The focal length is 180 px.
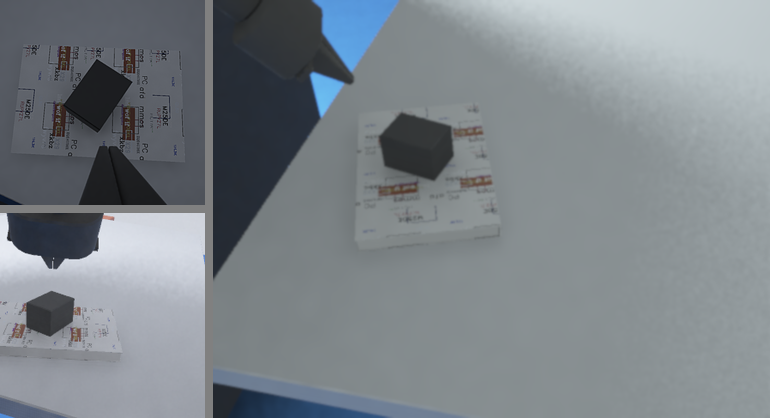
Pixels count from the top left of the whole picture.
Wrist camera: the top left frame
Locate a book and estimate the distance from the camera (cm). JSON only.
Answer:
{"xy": [130, 123], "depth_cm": 23.2}

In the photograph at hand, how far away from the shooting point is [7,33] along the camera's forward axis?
26.2 cm

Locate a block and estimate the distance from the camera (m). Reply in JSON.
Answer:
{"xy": [97, 95], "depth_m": 0.190}

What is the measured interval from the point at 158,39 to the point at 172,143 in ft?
0.49

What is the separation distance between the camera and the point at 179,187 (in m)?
0.24

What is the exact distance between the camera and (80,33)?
0.27 meters

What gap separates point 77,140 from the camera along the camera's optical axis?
221 mm

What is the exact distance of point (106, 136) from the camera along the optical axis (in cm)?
22.6

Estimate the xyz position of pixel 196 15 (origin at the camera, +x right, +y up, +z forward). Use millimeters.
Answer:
(138, 128, 292)

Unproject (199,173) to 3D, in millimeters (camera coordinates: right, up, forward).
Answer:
(123, -91, 243)

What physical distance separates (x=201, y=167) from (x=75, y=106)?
18.3 centimetres

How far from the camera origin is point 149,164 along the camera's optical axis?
240mm

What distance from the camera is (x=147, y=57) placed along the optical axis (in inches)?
9.94

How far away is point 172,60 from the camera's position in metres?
0.25
